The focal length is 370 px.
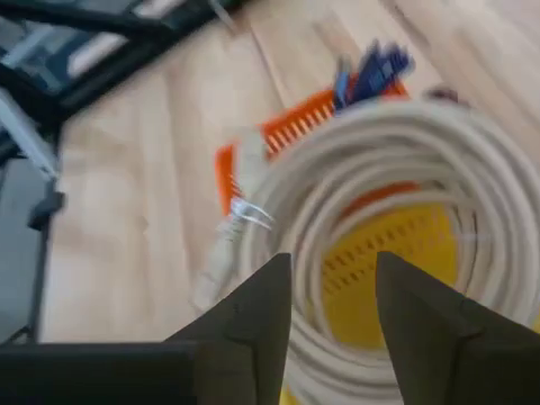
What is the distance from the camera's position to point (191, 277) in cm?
33.3

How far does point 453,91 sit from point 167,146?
0.313 metres

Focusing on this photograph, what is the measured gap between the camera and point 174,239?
1.200ft

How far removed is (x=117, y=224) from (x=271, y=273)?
0.374m

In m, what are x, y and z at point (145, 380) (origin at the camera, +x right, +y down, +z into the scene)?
(-0.012, 0.017, 0.036)

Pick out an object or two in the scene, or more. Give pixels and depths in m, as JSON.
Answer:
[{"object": "coil", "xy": [417, 214], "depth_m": 0.199}]

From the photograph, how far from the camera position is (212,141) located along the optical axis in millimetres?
406

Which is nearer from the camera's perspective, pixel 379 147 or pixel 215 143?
pixel 379 147

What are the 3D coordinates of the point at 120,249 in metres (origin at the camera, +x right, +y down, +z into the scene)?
(-0.156, 0.049, 0.398)

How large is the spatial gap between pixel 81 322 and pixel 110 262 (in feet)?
0.206

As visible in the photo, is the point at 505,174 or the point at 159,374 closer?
the point at 159,374

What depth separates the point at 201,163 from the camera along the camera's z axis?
1.301 ft

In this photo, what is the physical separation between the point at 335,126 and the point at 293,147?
0.98 inches

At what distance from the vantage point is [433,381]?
0.222 feet

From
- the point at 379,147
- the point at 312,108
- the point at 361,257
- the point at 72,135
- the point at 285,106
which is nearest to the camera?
the point at 379,147

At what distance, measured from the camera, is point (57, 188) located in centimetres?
52.0

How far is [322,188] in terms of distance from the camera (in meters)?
0.181

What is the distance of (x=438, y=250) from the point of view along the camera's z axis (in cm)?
21.7
